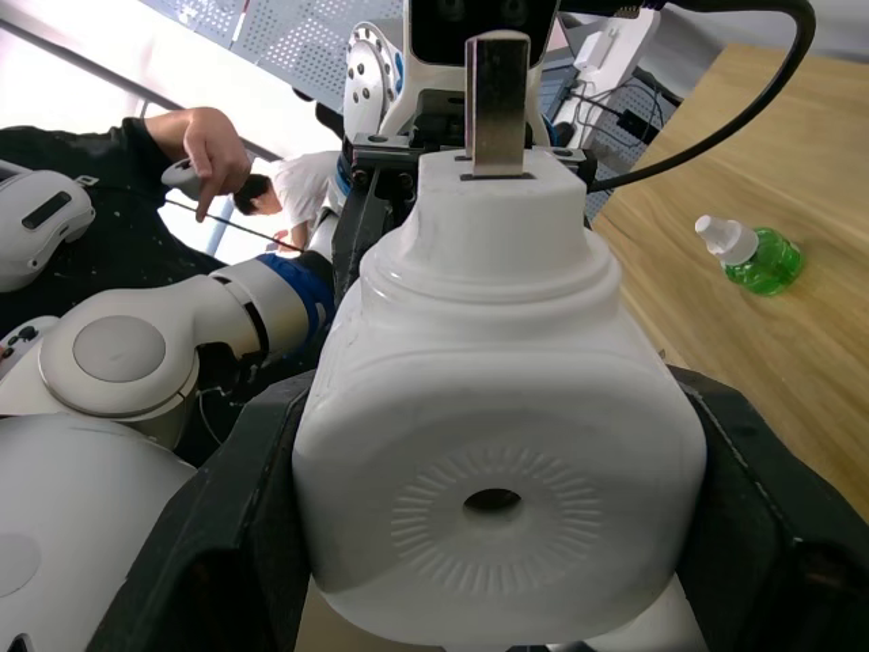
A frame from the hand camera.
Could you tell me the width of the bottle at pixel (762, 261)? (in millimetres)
Approximately 44 mm.
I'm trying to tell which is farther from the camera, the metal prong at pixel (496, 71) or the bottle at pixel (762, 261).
The bottle.
